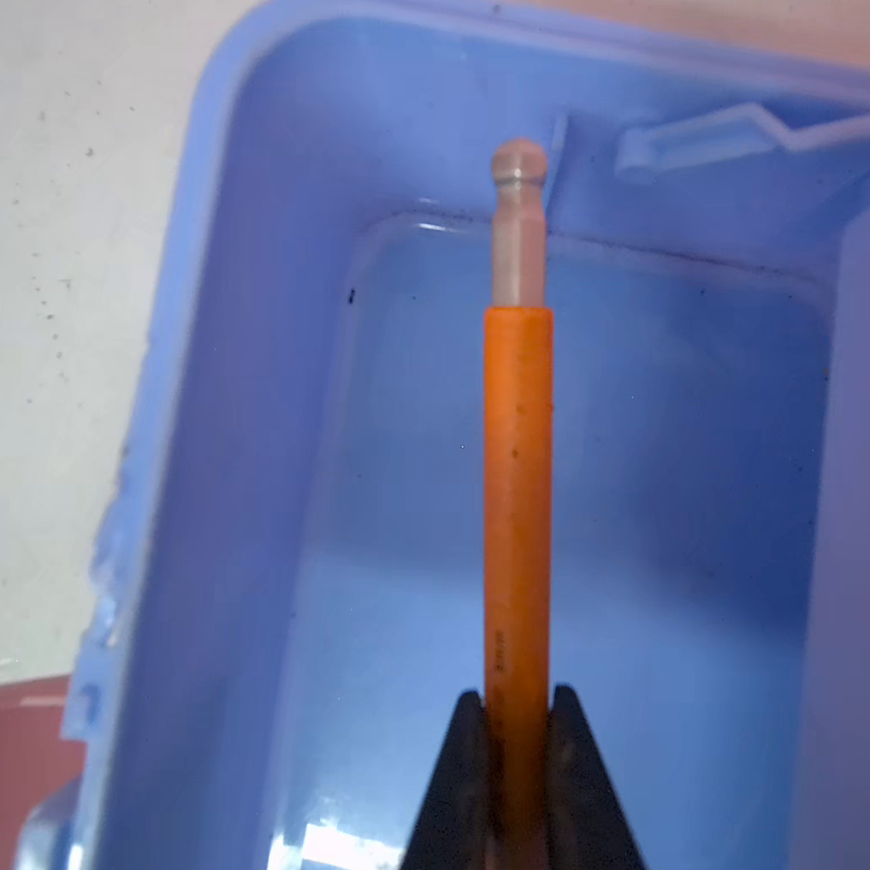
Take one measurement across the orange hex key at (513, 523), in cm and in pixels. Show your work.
Real size ≈ 1.0 cm
Opposite edges: (483, 523), (551, 523)
Size in pixels = 551 - 483 = 68 px
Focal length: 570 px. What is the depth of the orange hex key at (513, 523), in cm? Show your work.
Distance = focal length × real size / size in pixels = 570 × 1.0 / 68 = 8.4 cm
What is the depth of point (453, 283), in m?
0.16
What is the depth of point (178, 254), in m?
0.09
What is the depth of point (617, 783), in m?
0.15
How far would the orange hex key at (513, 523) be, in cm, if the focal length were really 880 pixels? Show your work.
Distance = focal length × real size / size in pixels = 880 × 1.0 / 68 = 12.9 cm
